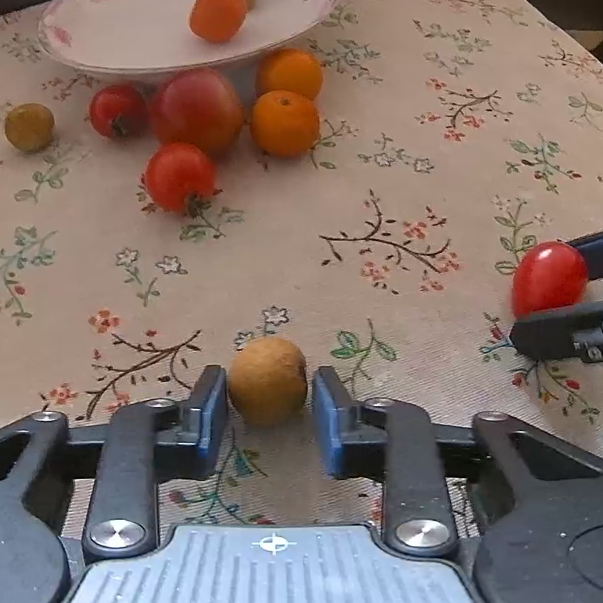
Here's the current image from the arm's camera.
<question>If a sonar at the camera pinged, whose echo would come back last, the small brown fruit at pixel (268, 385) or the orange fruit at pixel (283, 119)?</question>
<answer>the orange fruit</answer>
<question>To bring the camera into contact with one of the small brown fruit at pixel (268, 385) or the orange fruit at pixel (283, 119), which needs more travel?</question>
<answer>the orange fruit</answer>
